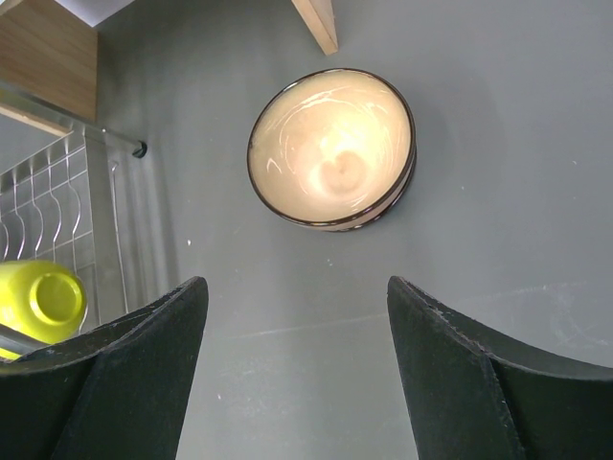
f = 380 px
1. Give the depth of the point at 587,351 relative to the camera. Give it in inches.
10.9in
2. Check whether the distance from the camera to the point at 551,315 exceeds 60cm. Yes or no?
no
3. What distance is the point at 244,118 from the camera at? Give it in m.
0.446m
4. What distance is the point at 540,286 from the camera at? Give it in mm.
297mm
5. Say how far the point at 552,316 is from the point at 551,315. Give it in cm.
0.1cm
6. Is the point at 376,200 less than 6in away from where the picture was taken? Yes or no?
no
